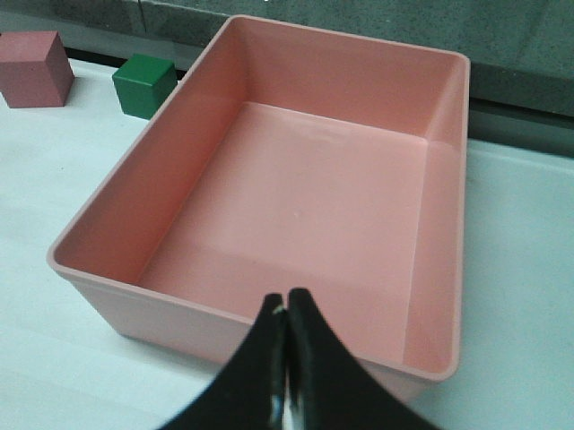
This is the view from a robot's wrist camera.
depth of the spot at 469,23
around 480 mm
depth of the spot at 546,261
around 400 mm
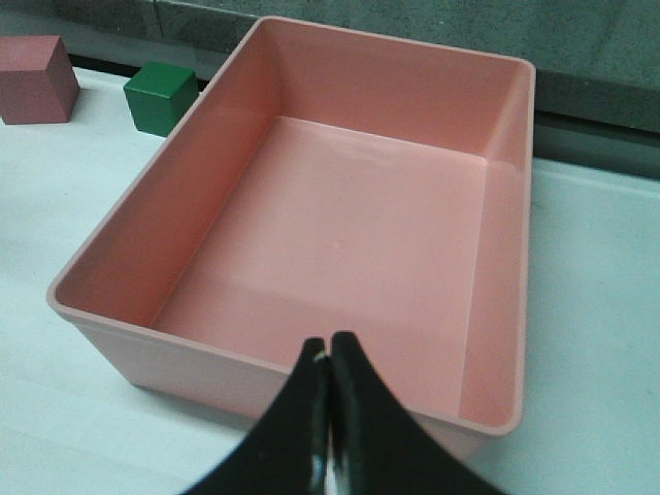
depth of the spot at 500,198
around 391 mm
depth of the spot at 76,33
around 543 mm
